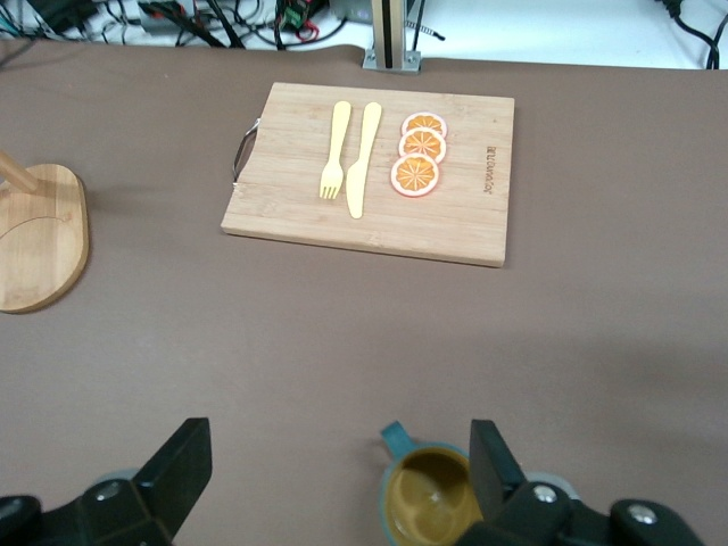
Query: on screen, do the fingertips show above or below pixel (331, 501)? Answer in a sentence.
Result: In the picture, the fingertips are above pixel (331, 501).
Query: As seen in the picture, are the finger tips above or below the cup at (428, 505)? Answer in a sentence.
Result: The finger tips appear above the cup at (428, 505) in the picture.
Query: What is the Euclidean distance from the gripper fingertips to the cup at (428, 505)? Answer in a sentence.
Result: The straight-line distance between the gripper tips and the cup at (428, 505) is 0.216 m.
